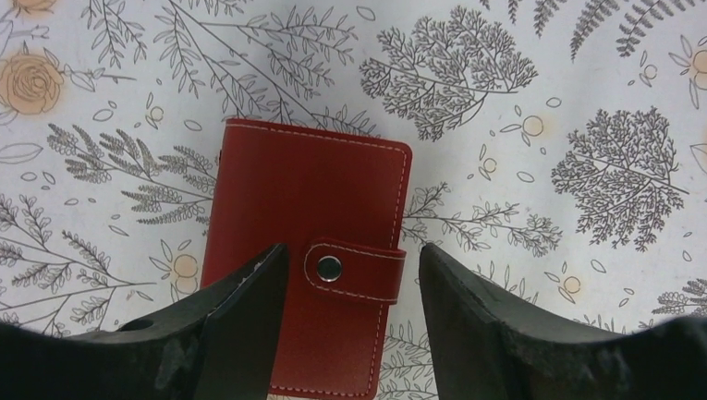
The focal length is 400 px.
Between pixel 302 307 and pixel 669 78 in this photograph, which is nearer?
pixel 302 307

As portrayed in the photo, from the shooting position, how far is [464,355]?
8.8 centimetres

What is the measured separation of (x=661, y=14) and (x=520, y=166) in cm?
9.2

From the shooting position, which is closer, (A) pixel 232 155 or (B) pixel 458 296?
(B) pixel 458 296

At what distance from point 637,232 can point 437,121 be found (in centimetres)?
10.1

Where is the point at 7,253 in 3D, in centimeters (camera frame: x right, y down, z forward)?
(-15.1, 2.3, 17.3)

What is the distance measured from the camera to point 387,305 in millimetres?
154

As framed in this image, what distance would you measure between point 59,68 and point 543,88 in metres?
0.211

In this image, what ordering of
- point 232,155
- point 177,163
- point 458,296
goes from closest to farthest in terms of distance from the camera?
1. point 458,296
2. point 232,155
3. point 177,163

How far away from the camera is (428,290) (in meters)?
0.130

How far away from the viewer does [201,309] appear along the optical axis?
85 millimetres

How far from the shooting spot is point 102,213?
173 mm

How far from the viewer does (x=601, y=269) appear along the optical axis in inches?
6.89

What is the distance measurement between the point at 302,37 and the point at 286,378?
0.141 meters

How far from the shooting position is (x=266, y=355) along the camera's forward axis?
0.378 ft

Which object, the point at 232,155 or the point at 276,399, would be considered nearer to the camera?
the point at 232,155

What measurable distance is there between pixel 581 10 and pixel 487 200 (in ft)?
0.307

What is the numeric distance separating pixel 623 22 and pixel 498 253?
0.116 m

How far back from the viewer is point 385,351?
0.175 metres

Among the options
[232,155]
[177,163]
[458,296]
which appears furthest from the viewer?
[177,163]

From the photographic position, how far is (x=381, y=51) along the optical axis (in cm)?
17.4

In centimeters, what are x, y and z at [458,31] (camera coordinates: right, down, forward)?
(4.6, -7.3, 17.4)

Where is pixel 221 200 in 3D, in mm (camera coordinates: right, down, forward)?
(-50, 0, 153)
